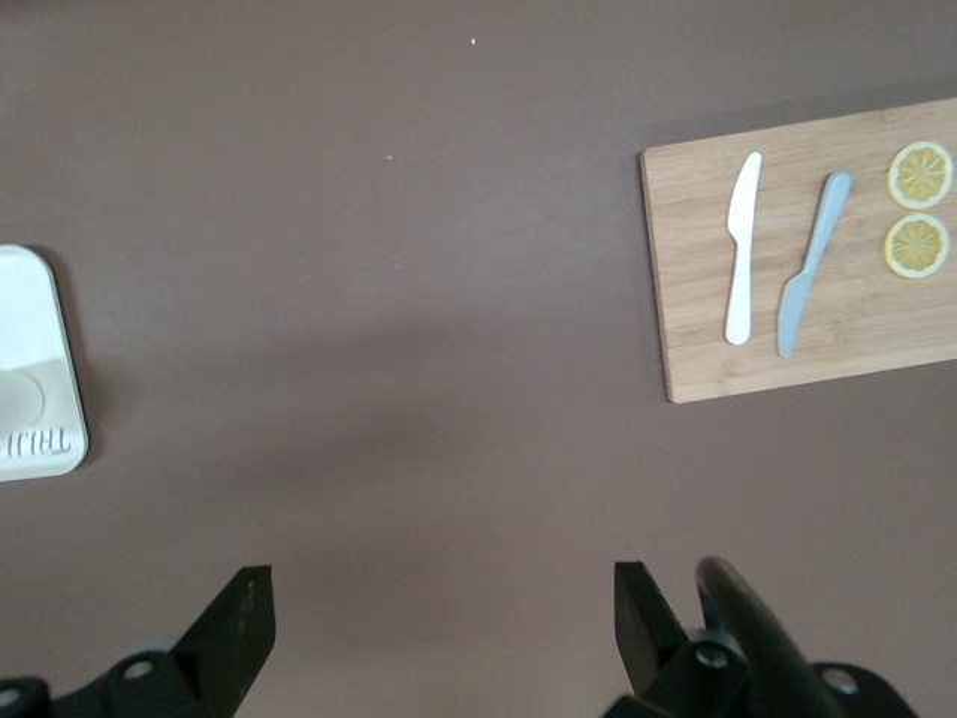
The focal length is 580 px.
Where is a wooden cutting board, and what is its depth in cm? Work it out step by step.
Position in the image: (872, 320)
Opposite edges: (792, 124), (833, 376)
Size in pixels = sqrt((833 - 792)**2 + (376 - 124)**2) = 255 px
Actual size ~ 23.8 cm
Distance from the camera = focal length * actual size / size in pixels = 580 * 23.8 / 255 = 54.1 cm
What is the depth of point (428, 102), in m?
0.525
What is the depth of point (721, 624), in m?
0.104
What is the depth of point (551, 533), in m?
0.586
